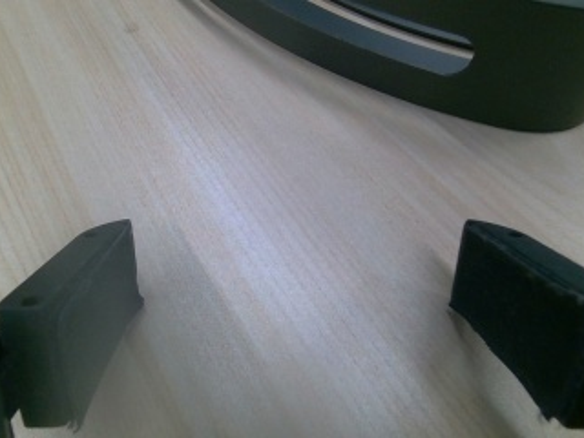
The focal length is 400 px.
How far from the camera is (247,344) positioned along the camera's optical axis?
0.099m

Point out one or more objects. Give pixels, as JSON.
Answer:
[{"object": "dark grey quarter-round corner shelf", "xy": [460, 55]}]

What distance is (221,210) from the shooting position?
0.116 metres

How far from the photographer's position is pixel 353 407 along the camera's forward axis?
0.309ft

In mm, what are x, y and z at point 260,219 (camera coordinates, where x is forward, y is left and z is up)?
(116, 10, 0)

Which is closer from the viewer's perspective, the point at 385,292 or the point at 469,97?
the point at 385,292

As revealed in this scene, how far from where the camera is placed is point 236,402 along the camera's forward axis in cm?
9.3

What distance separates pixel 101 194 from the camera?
0.377ft

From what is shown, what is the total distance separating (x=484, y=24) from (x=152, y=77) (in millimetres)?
107

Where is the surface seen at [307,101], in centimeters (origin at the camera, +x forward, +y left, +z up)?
(13.8, -0.5, 4.1)

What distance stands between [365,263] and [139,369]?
0.065 m

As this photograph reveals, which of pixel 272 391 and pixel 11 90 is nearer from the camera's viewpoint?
pixel 272 391

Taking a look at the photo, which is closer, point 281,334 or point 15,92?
point 281,334

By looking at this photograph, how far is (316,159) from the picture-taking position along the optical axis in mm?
127

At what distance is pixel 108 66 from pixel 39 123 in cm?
3.3

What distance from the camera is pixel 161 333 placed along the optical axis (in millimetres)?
99

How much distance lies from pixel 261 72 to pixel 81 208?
78mm

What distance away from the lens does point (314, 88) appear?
141 mm
